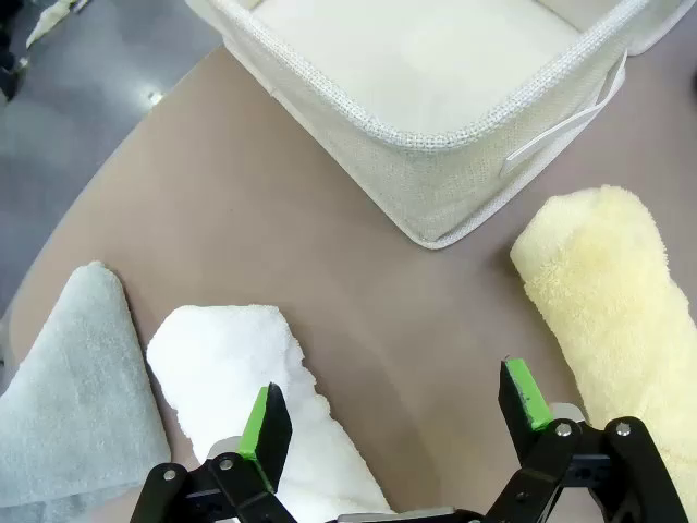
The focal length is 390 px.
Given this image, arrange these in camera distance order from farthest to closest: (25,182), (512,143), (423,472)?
(25,182) > (423,472) > (512,143)

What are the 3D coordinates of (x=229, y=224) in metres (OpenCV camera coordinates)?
(-0.074, -0.030, 0.256)

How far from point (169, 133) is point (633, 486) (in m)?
0.324

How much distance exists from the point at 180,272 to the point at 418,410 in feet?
0.589

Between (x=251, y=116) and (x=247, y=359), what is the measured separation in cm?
17.2

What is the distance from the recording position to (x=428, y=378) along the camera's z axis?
234 millimetres

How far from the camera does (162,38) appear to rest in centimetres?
132.2

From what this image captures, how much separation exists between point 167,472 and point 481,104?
26.4cm

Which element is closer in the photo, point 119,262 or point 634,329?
point 634,329

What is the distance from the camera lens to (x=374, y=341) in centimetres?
24.0

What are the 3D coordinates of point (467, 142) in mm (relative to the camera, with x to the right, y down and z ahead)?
(41, -41, 117)

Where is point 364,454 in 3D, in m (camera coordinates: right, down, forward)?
(0.015, 0.115, 0.227)

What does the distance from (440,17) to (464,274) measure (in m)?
0.197

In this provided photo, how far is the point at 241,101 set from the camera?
0.268 meters

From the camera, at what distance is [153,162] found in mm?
267

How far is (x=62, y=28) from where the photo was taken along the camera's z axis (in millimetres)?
1401

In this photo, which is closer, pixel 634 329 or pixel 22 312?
pixel 634 329

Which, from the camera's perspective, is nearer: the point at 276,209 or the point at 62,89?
the point at 276,209

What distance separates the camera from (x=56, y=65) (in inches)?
53.72

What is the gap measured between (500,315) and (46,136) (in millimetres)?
1821

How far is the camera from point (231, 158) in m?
0.262

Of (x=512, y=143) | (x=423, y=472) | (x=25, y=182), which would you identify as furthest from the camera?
(x=25, y=182)

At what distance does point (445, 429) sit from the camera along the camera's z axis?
8.93 inches
